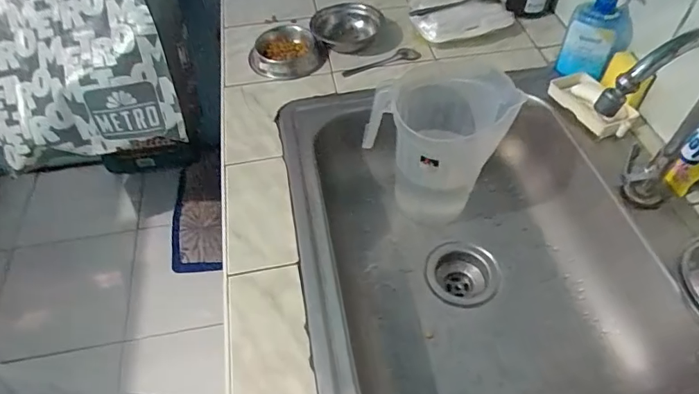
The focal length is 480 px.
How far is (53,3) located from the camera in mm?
1057

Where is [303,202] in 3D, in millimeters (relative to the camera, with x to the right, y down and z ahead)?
(-65, 8, 682)

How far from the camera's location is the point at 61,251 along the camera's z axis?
1.548 meters

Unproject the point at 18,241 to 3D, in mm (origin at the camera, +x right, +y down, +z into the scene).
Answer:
(-1046, 141, 1518)

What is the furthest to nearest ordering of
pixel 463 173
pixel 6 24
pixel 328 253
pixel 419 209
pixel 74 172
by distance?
pixel 74 172 → pixel 6 24 → pixel 419 209 → pixel 463 173 → pixel 328 253

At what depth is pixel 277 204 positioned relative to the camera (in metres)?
0.680

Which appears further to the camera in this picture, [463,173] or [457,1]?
[457,1]

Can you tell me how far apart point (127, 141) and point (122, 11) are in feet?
0.955

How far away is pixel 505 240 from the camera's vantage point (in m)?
0.783

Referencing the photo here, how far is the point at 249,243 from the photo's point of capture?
2.113ft

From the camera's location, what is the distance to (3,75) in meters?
1.074

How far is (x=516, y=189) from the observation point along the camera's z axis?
84.5 centimetres

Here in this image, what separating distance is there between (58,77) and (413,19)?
2.595 feet

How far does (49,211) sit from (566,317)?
5.128 ft

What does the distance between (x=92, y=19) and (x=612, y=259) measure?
1127 millimetres

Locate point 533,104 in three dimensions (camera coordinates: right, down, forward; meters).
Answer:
(0.313, -0.157, 0.816)

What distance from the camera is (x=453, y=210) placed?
799 mm

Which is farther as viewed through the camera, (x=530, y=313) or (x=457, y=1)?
(x=457, y=1)

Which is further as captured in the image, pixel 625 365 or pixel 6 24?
pixel 6 24

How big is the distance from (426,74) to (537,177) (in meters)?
0.268

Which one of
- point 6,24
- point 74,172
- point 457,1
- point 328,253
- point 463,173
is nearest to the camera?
point 328,253

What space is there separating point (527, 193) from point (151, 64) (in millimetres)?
856

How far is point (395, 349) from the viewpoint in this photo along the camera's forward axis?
0.679 m
